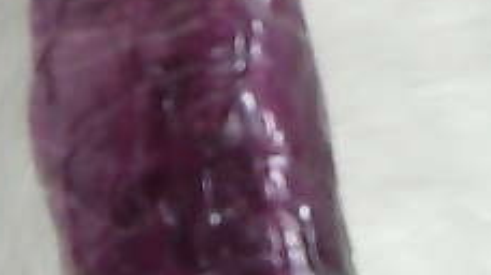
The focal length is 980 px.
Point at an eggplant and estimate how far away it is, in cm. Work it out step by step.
Pixel: (175, 97)
Endpoints: (66, 274), (340, 217)
Size in pixels = sqrt((340 - 66)^2 + (274 - 217)^2) = 280 px
Actual size ≈ 3.3 cm
Depth = focal length * actual size / size in pixels = 980 * 3.3 / 280 = 11.6 cm
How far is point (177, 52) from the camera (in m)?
0.109
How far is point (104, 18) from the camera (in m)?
0.112
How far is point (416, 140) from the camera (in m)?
0.310
